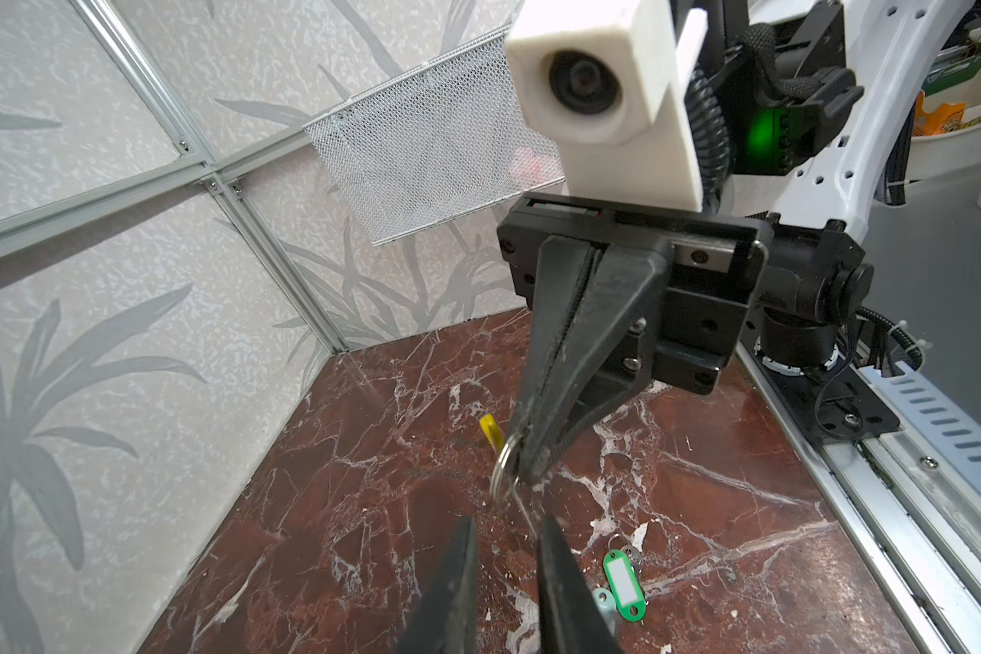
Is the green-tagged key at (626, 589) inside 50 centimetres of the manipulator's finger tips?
Yes
